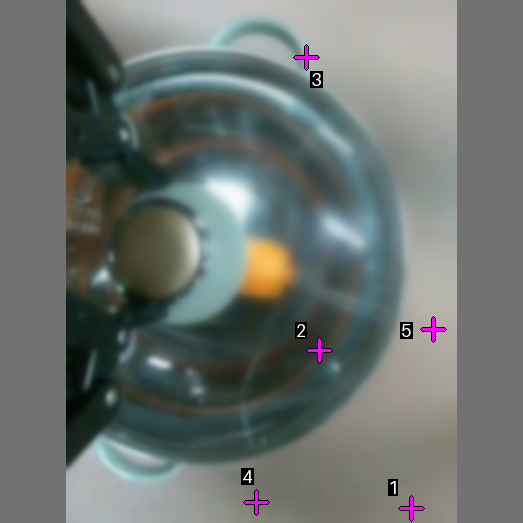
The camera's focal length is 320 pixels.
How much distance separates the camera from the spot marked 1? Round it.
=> 32 centimetres
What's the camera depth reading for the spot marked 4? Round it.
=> 33 centimetres
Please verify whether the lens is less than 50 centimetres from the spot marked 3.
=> yes
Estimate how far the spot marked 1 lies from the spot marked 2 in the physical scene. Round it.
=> 27 centimetres
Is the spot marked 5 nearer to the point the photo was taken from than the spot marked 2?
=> no
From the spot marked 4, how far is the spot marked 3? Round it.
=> 40 centimetres
